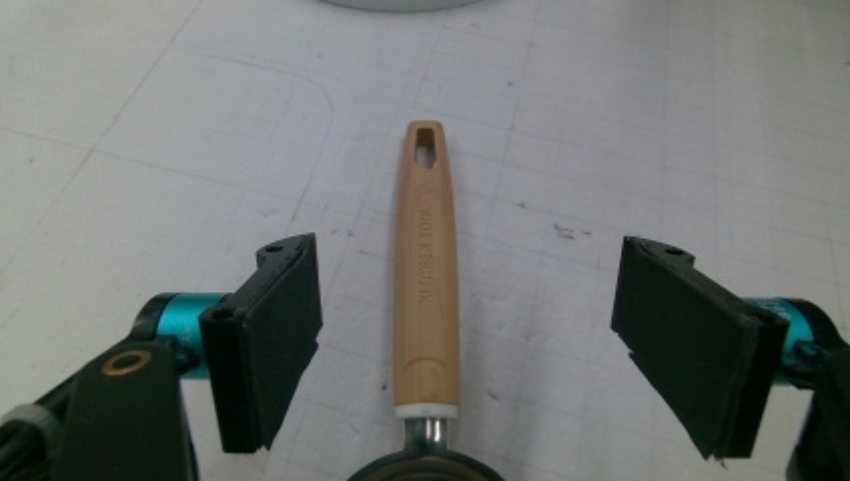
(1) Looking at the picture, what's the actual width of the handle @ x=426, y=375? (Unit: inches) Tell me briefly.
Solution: The physical width of the handle @ x=426, y=375 comes out to 0.9 inches.
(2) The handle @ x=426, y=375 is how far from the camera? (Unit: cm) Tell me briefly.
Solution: The handle @ x=426, y=375 sits 13.9 centimeters from the camera.
